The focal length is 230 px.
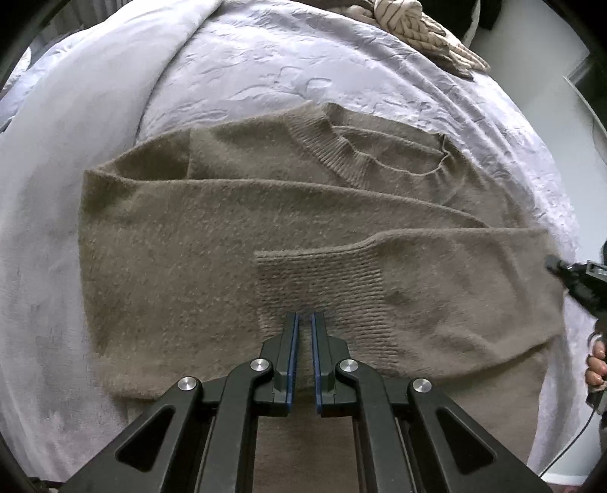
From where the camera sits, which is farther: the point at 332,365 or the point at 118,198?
the point at 118,198

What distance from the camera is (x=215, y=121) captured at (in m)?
0.161

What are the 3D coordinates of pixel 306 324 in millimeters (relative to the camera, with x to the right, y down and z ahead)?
(2, 38, 127)

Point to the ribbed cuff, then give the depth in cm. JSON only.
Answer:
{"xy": [322, 280], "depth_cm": 13.4}

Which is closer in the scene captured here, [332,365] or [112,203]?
[332,365]

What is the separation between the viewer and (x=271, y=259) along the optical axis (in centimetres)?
13.3

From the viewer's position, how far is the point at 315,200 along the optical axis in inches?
5.89

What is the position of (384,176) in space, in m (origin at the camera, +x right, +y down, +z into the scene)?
(0.064, -0.062, 0.168)

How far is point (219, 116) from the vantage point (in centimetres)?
16.3

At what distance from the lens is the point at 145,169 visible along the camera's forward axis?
13.8 centimetres

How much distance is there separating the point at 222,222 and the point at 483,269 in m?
0.215

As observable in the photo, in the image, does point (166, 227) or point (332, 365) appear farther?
point (166, 227)

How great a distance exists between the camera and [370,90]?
0.638ft

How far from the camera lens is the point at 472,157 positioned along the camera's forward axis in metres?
0.198

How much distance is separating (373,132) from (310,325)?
0.161 m

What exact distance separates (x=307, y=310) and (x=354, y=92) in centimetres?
21.1

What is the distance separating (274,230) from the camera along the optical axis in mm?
142

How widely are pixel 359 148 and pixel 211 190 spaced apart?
11.7 cm

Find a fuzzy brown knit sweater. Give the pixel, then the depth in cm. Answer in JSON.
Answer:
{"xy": [170, 246], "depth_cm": 12.8}
